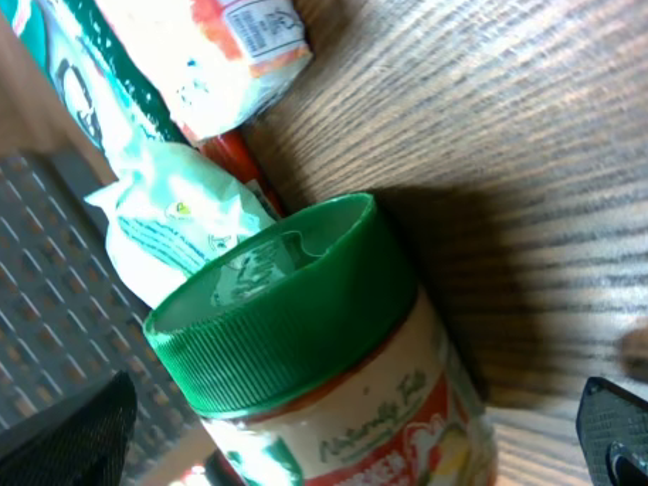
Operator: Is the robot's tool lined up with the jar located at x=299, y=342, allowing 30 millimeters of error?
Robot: Yes
